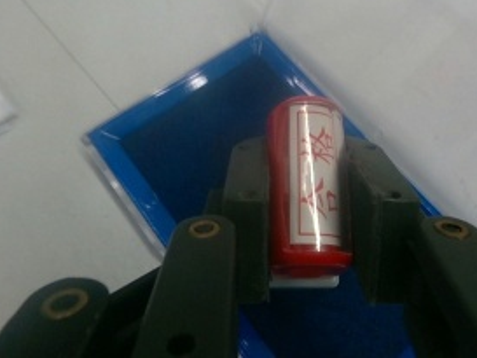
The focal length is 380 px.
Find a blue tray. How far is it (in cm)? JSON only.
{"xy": [161, 145], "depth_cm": 14.0}
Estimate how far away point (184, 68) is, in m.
0.173
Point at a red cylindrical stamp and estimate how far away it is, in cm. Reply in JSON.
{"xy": [310, 255], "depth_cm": 8.2}
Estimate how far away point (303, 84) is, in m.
0.155
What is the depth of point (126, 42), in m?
0.177
